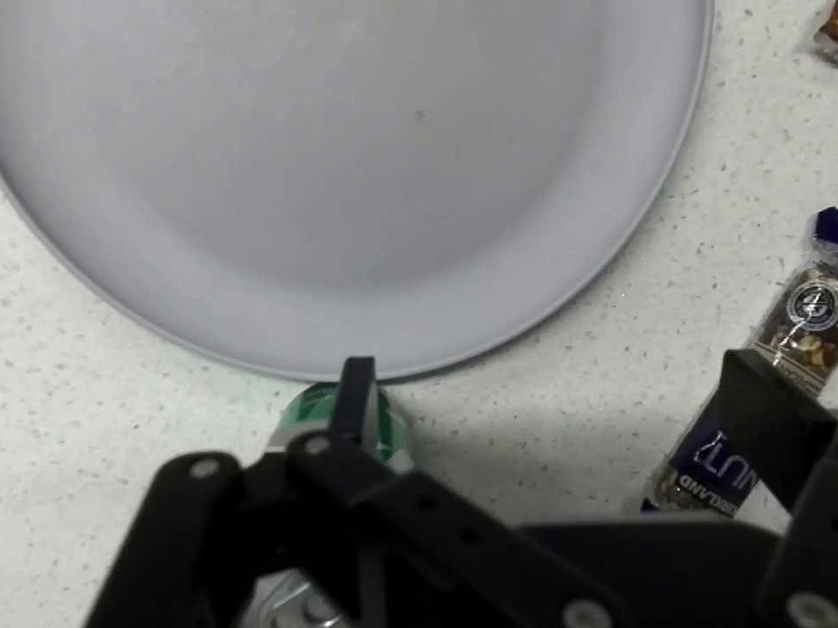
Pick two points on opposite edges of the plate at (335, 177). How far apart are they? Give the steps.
Physical size ≈ 23.8 cm
Edges: (6, 189), (657, 189)
Apparent size = 657 - 6 = 651 px
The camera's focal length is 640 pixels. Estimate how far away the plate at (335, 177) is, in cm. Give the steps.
Distance = focal length * physical size / apparent size = 640 * 23.8 / 651 = 23.4 cm
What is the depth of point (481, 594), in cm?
7.4
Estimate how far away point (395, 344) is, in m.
0.250
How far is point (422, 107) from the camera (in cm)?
24.1
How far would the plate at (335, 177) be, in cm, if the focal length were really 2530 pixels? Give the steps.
Distance = focal length * physical size / apparent size = 2530 * 23.8 / 651 = 92.5 cm
